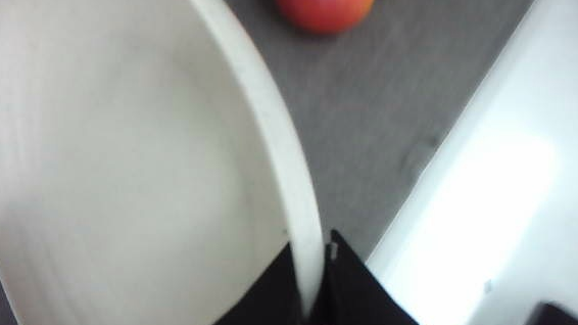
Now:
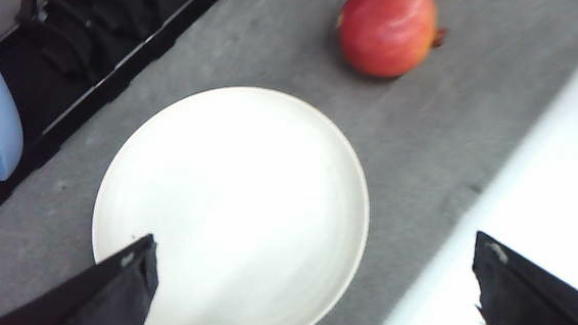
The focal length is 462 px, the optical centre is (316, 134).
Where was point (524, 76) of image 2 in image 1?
[479, 10]
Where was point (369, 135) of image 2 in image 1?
[319, 96]
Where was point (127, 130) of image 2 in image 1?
hidden
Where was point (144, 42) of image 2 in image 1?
hidden
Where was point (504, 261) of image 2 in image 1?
on the gripper
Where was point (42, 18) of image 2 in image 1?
out of view
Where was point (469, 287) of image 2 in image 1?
[430, 242]
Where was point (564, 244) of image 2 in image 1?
[521, 188]
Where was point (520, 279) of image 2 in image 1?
on the gripper
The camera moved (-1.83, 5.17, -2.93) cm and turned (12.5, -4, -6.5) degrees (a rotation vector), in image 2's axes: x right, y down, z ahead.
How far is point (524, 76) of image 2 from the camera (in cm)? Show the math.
In image 1: (479, 10)
Lens distortion: small
Corrected for the turn = (479, 10) rotated by (-12.5, 4, 6.5) degrees = (518, 132)
Disparity in y = 132 - 76 = 56 px
Pixels from centre = 132 - 134 = -2 px
Depth = (focal length × move down - pixels from centre × move ahead) / disparity = (462 × 5.17 - (-2) × (-2.93)) / 56 = (2388.54 - 5.86) / 56 = 2382.68 / 56 = 42.5 cm
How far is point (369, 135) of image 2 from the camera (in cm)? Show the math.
In image 1: (319, 96)
Lens distortion: small
Corrected for the turn = (319, 96) rotated by (-12.5, 4, 6.5) degrees = (350, 200)
Disparity in y = 200 - 135 = 65 px
Pixels from centre = 200 - 134 = 66 px
Depth = (focal length × move down - pixels from centre × move ahead) / disparity = (462 × 5.17 - 66 × (-2.93)) / 65 = (2388.54 - (-193.38)) / 65 = 2581.92 / 65 = 39.7 cm
